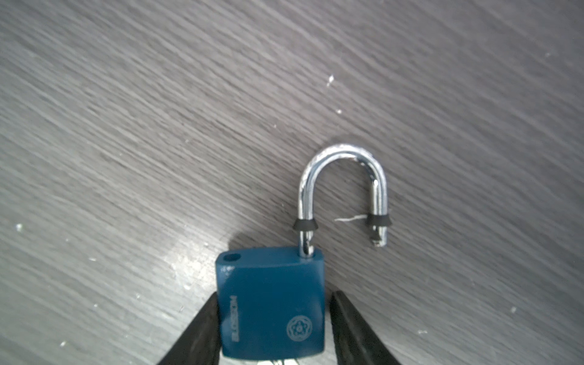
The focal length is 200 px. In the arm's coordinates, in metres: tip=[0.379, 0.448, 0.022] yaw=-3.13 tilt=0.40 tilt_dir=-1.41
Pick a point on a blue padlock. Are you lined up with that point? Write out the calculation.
Blue padlock: at (271, 315)
Going straight down, the gripper lands at: (278, 300)
Error right in the picture ~ -0.001 m
Error up in the picture ~ 0.003 m
Picture right, in the arm's axes = (cos(yaw), sin(yaw)) = (cos(-3.13), sin(-3.13)) = (-1.000, -0.012)
Picture up, in the arm's axes = (-sin(yaw), cos(yaw)) = (0.012, -1.000)
Move = error right * picture right + error up * picture up = -0.001 * (-1.000, -0.012) + 0.003 * (0.012, -1.000) = (0.001, -0.003) m
Goal = tip + move = (0.379, 0.448) + (0.001, -0.003) = (0.380, 0.445) m
Length of the move = sqrt(0.001**2 + (-0.003)**2) = 0.003 m
Lined up (within 0.02 m)? 0.003 < 0.02, so yes
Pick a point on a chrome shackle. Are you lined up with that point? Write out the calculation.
Chrome shackle: at (342, 150)
Going straight down, the gripper lands at: (278, 300)
Error right in the picture ~ 0.028 m
Error up in the picture ~ 0.064 m
Picture right, in the arm's axes = (cos(yaw), sin(yaw)) = (cos(-3.13), sin(-3.13)) = (-1.000, -0.012)
Picture up, in the arm's axes = (-sin(yaw), cos(yaw)) = (0.012, -1.000)
Move = error right * picture right + error up * picture up = 0.028 * (-1.000, -0.012) + 0.064 * (0.012, -1.000) = (-0.027, -0.064) m
Goal = tip + move = (0.379, 0.448) + (-0.027, -0.064) = (0.352, 0.384) m
Length of the move = sqrt((-0.027)**2 + (-0.064)**2) = 0.069 m
Lined up (within 0.02 m)? 0.069 >= 0.02, so no
